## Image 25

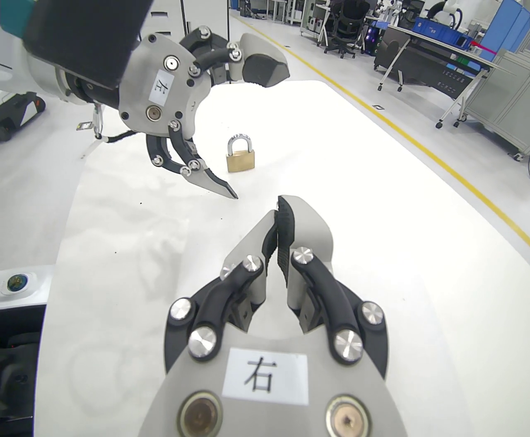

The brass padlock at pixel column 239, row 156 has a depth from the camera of 305 mm.
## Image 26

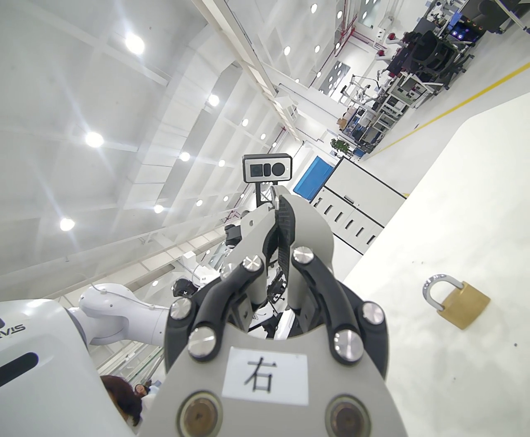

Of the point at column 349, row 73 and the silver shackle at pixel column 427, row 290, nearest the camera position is the silver shackle at pixel column 427, row 290.
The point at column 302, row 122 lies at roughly 6120 mm from the camera.
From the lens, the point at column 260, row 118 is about 5382 mm away.
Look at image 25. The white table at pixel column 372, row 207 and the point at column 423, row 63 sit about 3257 mm from each other.
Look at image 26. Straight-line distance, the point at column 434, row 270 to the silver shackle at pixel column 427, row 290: 118 mm.
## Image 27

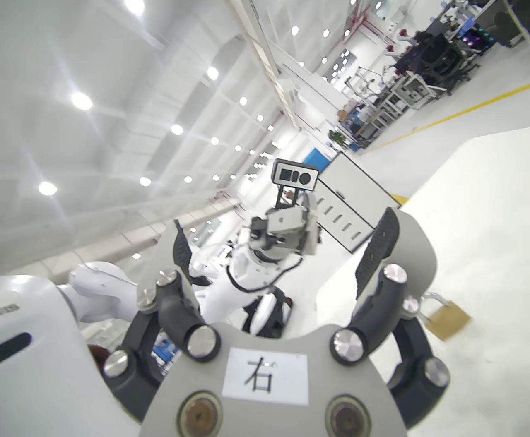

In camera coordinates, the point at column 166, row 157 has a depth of 3873 mm.
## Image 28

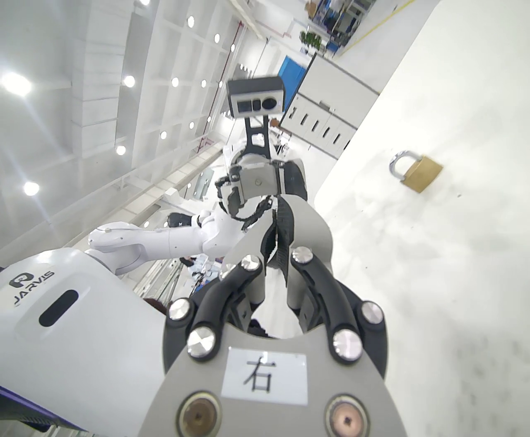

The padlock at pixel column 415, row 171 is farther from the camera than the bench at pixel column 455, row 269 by 69 mm.
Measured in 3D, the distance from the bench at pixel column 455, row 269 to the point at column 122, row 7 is 4291 mm.
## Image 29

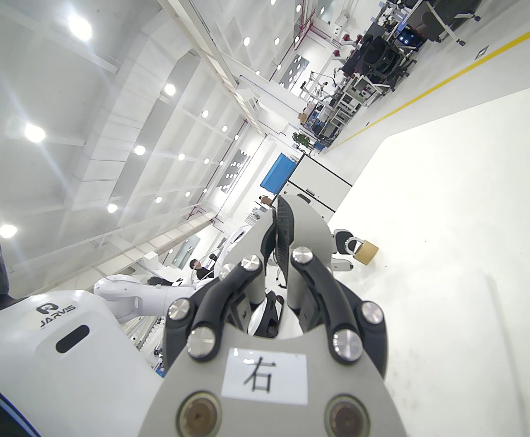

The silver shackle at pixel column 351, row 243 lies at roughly 412 mm from the camera.
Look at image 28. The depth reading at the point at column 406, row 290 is 228 mm.
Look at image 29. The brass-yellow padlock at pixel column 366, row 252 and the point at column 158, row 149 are 4496 mm apart.
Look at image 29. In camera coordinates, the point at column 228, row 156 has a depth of 6389 mm.
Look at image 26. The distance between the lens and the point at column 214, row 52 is 2873 mm.
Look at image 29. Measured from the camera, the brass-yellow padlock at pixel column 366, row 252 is 398 mm away.
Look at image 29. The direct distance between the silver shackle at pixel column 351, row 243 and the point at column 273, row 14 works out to 6052 mm.
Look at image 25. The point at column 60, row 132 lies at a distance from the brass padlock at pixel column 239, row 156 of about 1902 mm.
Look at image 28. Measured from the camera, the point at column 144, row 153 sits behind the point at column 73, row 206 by 1149 mm.
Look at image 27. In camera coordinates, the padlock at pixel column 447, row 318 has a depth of 216 mm.
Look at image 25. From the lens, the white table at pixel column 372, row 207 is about 294 mm away.
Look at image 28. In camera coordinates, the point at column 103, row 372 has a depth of 297 mm.
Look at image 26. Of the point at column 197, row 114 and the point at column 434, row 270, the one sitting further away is the point at column 197, row 114.
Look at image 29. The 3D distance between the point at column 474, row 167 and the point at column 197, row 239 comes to 6760 mm.
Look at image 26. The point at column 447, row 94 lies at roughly 3152 mm from the camera.
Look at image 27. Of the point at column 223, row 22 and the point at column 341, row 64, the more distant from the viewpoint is the point at column 341, row 64.
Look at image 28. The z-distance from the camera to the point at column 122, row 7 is 2395 mm.
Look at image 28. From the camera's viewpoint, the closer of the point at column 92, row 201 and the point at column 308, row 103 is the point at column 308, row 103.
